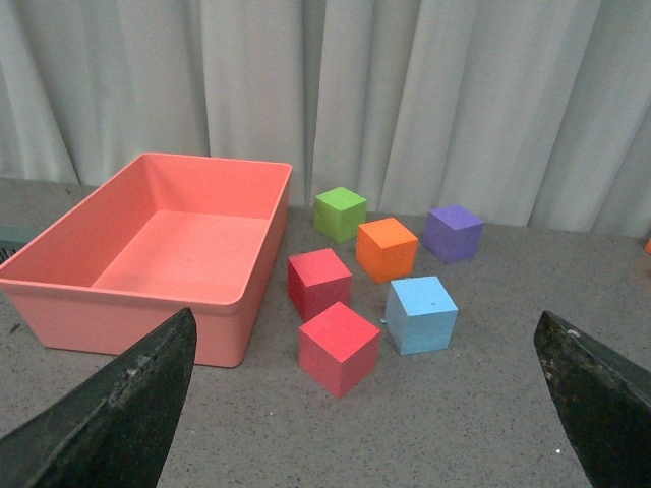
The estimated depth of the smooth blue block at pixel (422, 314) from the camera is 43 cm.
The salmon bin at pixel (154, 249) sits 60 cm from the camera.
Going straight from the salmon bin at pixel (154, 249) to the smooth blue block at pixel (422, 314) covers 40 cm.
Looking through the camera, point (435, 228) is about 61 cm away.
The z-distance from the camera to point (555, 99) is 59 cm.
Comparing point (137, 181) and point (596, 312), the more distant object is point (137, 181).
